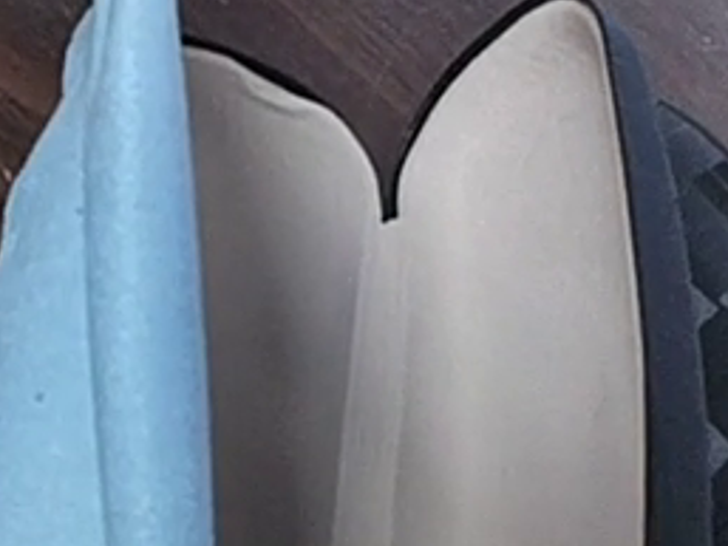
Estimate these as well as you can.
Operator: Is the spot at pixel (335, 86) nearer to the camera than the spot at pixel (494, 363), or the other way round?
Robot: spot at pixel (494, 363)
Operator: Check which of the spot at pixel (667, 32) and the spot at pixel (406, 521) is farther from the camera.
Robot: spot at pixel (667, 32)
Operator: Guess how far the spot at pixel (548, 196) is from the lens. Use metres. Just the number.
Robot: 0.152
Operator: I want to know how far the spot at pixel (392, 323) is from the camera. Use metres. Just the number.
Robot: 0.169
Operator: What's the 3D distance the spot at pixel (667, 32) to the spot at pixel (494, 363)? Use metres. Just the number.
Robot: 0.163
Operator: Checking: how far is the spot at pixel (335, 86) from the spot at pixel (548, 196)? Use metres. Just the number.
Robot: 0.078
Operator: Give the depth of the spot at pixel (375, 222) relative to the camera. Use metres. Just the number.
Robot: 0.180
